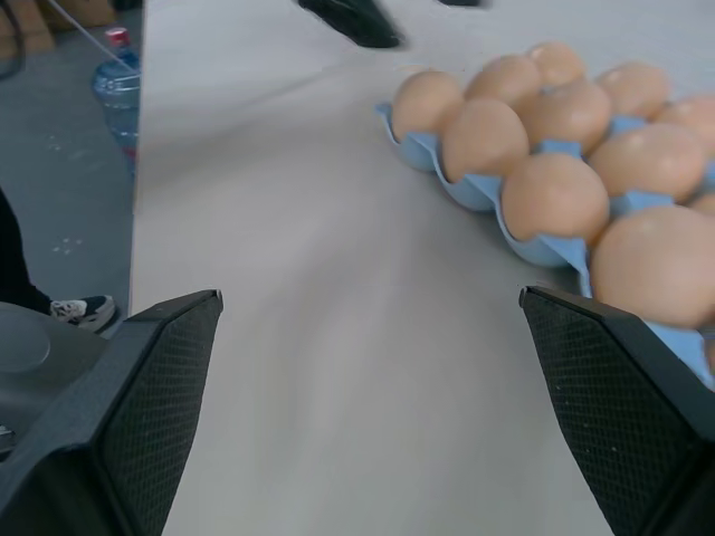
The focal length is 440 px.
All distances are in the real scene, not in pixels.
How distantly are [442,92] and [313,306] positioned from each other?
0.135 m

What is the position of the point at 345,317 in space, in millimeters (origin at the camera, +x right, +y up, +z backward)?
(-3, -21, -185)

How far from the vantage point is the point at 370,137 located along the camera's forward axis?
0.278 m

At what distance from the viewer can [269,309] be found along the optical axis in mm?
191

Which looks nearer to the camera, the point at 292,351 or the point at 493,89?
the point at 292,351

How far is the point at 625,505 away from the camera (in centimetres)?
6.6

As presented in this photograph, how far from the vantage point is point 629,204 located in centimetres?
17.4

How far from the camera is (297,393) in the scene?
0.164 meters

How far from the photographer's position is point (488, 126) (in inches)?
8.01

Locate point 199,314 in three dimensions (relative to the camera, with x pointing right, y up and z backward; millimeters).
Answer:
(-30, -9, -87)

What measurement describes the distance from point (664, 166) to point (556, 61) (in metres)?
0.111

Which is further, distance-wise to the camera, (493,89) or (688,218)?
(493,89)

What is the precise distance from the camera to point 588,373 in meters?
0.076

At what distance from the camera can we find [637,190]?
0.184 metres

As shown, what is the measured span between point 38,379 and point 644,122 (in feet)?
1.418

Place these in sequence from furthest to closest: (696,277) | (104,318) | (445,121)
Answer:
(104,318) > (445,121) > (696,277)

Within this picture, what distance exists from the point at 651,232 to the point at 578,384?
10.0 cm

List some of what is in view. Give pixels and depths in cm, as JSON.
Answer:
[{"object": "light blue egg carton", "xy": [475, 193], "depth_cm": 20.4}]
